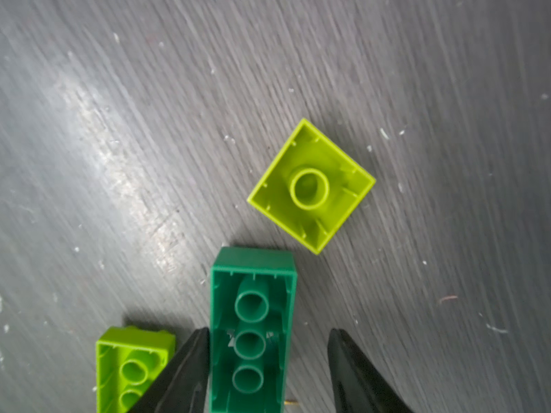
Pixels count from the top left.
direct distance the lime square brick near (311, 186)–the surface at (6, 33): 131 mm.
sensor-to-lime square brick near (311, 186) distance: 88 mm.
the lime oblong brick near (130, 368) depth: 110 mm.
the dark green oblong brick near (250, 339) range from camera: 94 mm.
